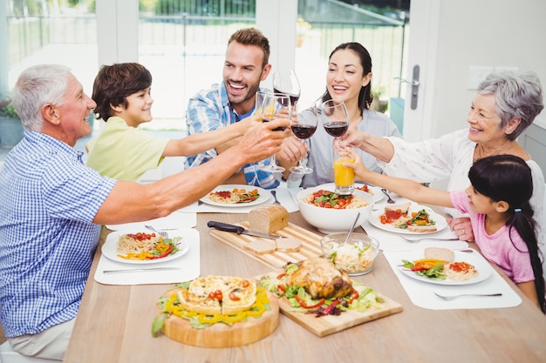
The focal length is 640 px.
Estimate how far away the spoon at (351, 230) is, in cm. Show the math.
Opposite edges: (360, 212), (344, 244)
Physical size parallel to the image plane ≈ 11.5 cm
Size in the image = √((360 - 344)² + (244 - 212)²) = 36 px
Depth = focal length × physical size / size in the image = 640 × 11.5 / 36 = 204.4 cm
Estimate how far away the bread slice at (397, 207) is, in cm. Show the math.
Opposite edges: (384, 209), (410, 205)
Physical size parallel to the image plane ≈ 9.9 cm
Size in the image = √((410 - 384)² + (209 - 205)²) = 26 px
Depth = focal length × physical size / size in the image = 640 × 9.9 / 26 = 243.7 cm
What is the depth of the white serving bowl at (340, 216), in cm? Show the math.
Opposite edges: (298, 207), (374, 201)
Physical size parallel to the image plane ≈ 25.5 cm
Size in the image = √((374 - 298)² + (207 - 201)²) = 76 px
Depth = focal length × physical size / size in the image = 640 × 25.5 / 76 = 214.7 cm
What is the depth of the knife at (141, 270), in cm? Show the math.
Opposite edges: (102, 271), (180, 268)
Physical size parallel to the image plane ≈ 22.7 cm
Size in the image = √((180 - 102)² + (271 - 268)²) = 78 px
Depth = focal length × physical size / size in the image = 640 × 22.7 / 78 = 186.3 cm
